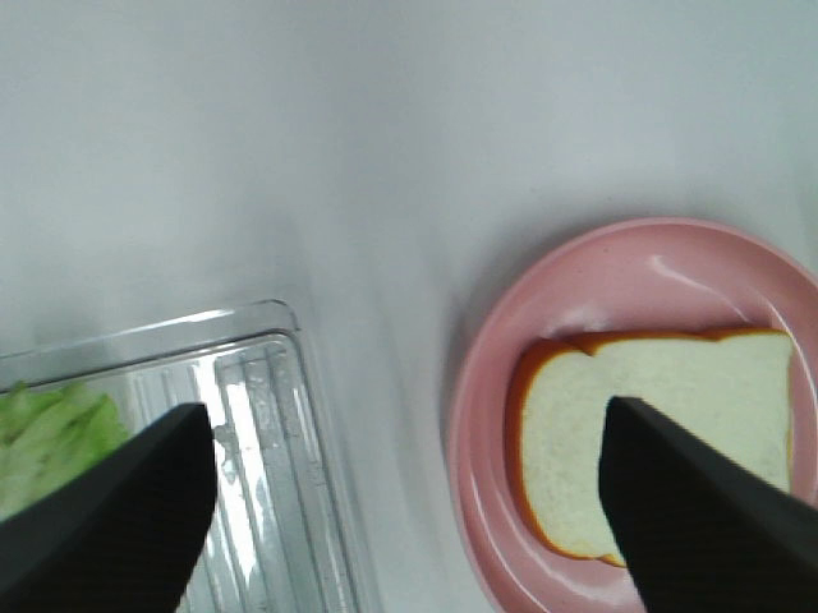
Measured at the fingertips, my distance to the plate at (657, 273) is 22.0 cm.
